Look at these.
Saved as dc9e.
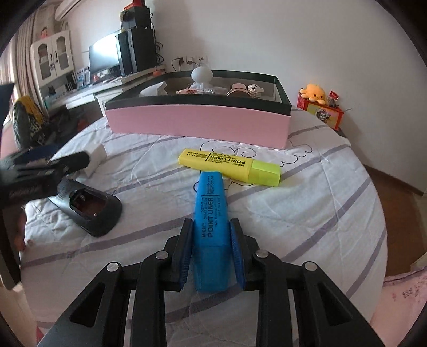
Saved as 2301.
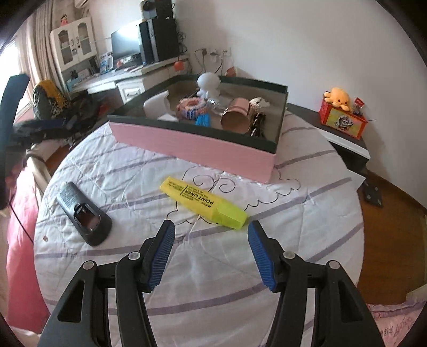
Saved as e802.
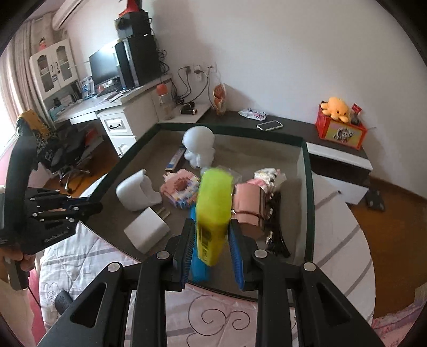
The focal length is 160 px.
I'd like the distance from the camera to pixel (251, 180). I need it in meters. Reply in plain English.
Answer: Pixel (251, 180) sits about 0.214 m away.
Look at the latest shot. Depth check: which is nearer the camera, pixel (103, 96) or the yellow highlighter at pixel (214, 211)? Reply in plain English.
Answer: The yellow highlighter at pixel (214, 211) is closer.
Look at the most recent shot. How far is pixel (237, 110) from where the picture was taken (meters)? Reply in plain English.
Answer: 1.121 m, roughly.
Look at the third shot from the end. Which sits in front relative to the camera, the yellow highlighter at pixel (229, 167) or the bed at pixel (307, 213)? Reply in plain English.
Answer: the bed
